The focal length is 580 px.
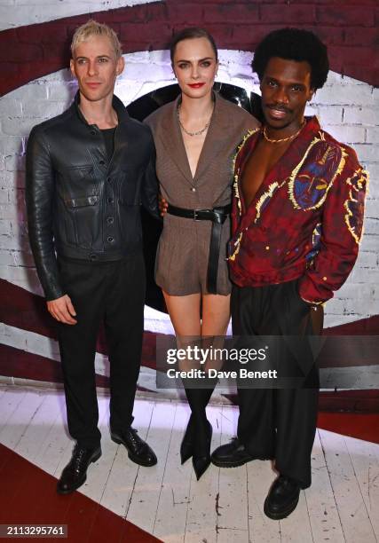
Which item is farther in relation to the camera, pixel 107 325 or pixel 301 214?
pixel 107 325

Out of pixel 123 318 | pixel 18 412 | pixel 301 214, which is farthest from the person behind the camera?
pixel 18 412

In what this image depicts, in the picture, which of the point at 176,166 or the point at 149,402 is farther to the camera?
the point at 149,402

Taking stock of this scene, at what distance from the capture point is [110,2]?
2824mm

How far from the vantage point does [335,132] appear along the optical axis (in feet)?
9.34

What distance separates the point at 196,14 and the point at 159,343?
1.73 meters

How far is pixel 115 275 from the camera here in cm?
250

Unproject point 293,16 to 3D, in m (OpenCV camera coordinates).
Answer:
(0.48, -1.19, 2.71)

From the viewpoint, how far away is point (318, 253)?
225 cm

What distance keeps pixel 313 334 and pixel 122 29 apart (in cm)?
171

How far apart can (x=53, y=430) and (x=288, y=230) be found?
5.56 feet

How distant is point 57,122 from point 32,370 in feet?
5.64

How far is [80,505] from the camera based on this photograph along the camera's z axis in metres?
2.50

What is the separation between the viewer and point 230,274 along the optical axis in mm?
2488

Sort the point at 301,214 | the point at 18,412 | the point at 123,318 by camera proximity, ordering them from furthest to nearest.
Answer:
the point at 18,412 → the point at 123,318 → the point at 301,214

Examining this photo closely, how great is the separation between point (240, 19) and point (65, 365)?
5.88 feet

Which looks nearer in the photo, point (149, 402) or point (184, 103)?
point (184, 103)

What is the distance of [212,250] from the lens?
248 centimetres

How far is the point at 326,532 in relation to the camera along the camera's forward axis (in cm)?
236

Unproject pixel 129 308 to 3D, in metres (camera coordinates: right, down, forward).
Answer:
(-0.27, 0.16, 2.59)

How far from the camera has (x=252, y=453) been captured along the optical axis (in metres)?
2.76

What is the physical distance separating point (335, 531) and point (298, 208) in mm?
1317

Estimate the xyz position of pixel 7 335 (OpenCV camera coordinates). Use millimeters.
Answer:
(-1080, 382, 3467)
